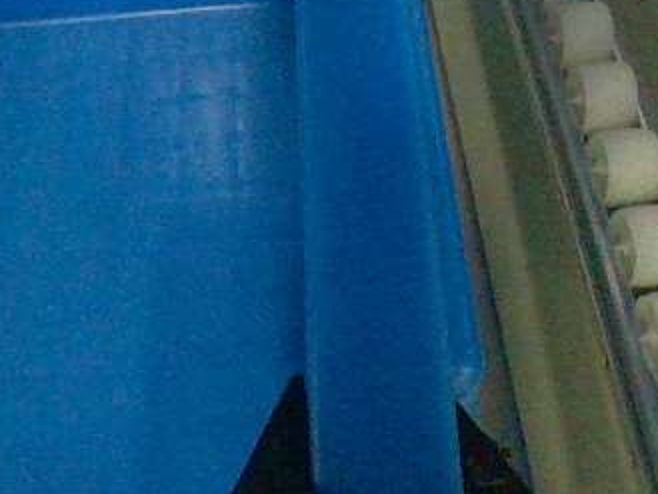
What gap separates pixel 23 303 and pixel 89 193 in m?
0.044

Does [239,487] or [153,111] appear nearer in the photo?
[239,487]

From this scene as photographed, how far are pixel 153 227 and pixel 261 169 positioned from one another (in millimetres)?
47

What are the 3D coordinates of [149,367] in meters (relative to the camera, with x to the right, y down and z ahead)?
(-0.057, 0.038, 0.251)

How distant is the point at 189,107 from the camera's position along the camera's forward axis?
0.949 feet

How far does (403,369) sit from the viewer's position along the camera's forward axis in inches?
3.16

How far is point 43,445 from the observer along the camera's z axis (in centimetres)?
23.6

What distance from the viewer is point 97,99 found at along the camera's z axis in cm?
29.0

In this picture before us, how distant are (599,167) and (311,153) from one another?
0.258m

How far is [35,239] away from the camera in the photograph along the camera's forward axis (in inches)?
10.57

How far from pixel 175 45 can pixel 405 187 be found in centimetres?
23.4

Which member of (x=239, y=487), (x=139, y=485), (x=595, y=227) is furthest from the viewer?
(x=595, y=227)

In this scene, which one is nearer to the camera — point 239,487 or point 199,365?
point 239,487

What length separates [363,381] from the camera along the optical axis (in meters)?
0.080

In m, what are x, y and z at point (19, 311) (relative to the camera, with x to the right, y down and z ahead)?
(-0.101, 0.021, 0.256)

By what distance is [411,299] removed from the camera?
0.084m

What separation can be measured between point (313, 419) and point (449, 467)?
14 mm

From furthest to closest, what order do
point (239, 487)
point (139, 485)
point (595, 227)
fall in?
point (595, 227), point (139, 485), point (239, 487)

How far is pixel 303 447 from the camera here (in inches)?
3.23

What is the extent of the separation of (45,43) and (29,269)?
0.322 ft

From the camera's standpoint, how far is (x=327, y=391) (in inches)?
3.17

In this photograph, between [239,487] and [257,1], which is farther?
[257,1]

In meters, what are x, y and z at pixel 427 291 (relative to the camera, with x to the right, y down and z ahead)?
(0.010, 0.004, 0.084)
